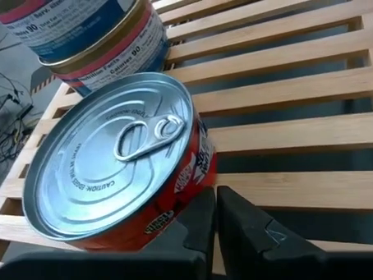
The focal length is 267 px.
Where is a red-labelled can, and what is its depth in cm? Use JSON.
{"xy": [117, 161], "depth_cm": 11.4}
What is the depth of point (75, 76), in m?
0.165
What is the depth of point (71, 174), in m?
0.122
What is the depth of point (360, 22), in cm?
14.1
